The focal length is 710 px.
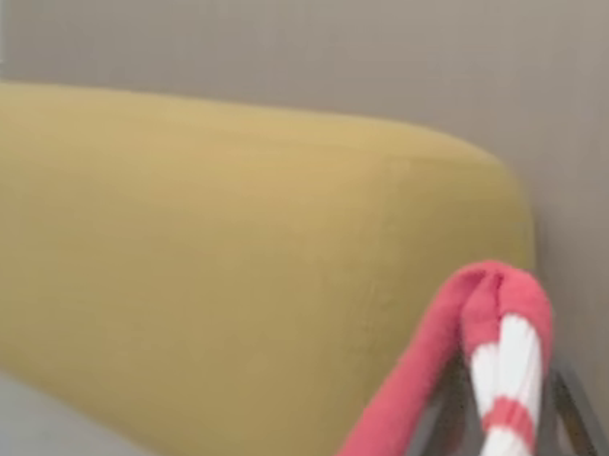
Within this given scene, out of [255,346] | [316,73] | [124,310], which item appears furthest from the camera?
[316,73]

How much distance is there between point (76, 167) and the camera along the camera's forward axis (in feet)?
3.00

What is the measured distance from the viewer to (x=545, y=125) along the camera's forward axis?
79.2 centimetres

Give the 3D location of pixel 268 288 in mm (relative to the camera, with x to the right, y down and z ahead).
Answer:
(-30, 56, 683)

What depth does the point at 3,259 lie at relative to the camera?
103.3cm

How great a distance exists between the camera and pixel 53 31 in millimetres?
1558

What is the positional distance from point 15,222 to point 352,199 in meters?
0.54

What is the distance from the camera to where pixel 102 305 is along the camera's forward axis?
0.87m

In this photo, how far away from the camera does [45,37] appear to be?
62.25 inches

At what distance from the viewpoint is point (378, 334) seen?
0.64 meters

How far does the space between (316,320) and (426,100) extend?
38.9cm

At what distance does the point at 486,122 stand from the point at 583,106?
12.7cm

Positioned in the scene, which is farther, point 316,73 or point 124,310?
point 316,73

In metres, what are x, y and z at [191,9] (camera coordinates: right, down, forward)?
(-0.165, -0.341, 1.254)

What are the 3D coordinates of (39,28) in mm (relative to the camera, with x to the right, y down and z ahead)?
(-487, -378, 1595)

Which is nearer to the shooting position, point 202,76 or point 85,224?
point 85,224

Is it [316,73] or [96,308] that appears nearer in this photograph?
[96,308]

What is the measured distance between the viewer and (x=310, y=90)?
106.1cm

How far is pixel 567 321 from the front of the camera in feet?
2.51

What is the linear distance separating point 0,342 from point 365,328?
0.60 metres

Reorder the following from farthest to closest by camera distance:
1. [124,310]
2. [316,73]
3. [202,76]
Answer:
1. [202,76]
2. [316,73]
3. [124,310]

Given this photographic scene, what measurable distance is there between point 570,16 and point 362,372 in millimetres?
458

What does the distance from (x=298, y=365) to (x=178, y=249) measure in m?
0.19
